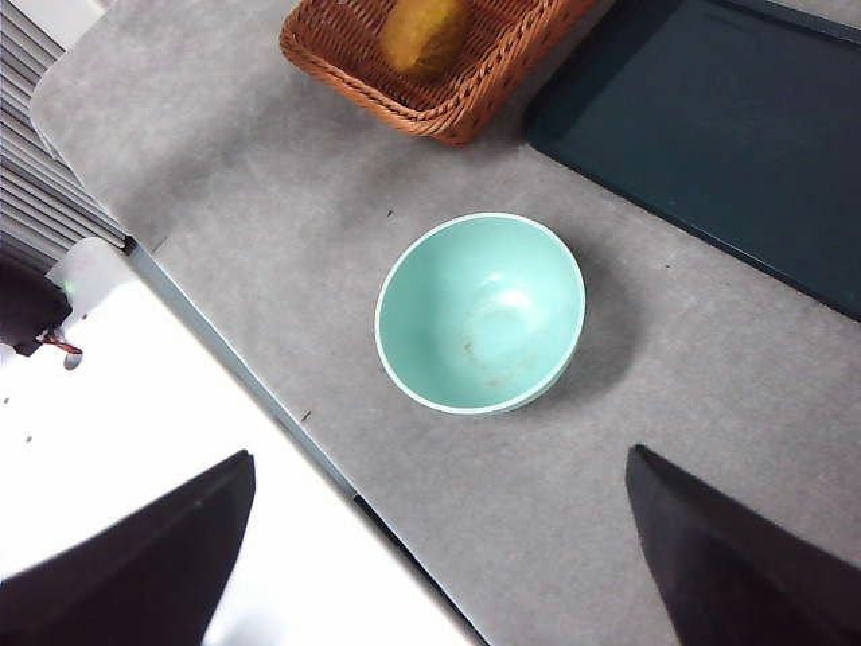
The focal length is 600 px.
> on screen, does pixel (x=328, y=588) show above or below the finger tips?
Below
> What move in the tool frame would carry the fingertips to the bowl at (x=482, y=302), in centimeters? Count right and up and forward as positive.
(2.6, -5.8, 26.4)
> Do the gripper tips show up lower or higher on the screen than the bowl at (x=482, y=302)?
Lower
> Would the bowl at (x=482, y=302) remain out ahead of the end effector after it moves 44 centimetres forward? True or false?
False
